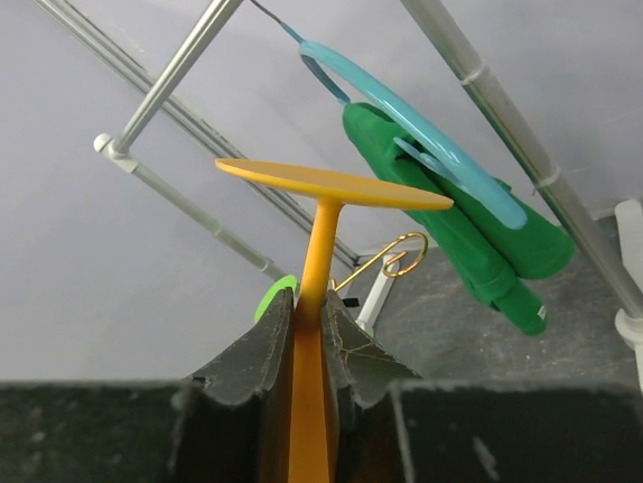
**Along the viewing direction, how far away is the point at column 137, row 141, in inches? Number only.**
33.9

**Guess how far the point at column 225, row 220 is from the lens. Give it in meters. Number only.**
0.947

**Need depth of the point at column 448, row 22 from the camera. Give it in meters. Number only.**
0.303

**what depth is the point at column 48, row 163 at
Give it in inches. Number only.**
29.9

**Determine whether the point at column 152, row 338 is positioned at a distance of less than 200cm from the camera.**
Yep

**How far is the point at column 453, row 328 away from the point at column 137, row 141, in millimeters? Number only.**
686

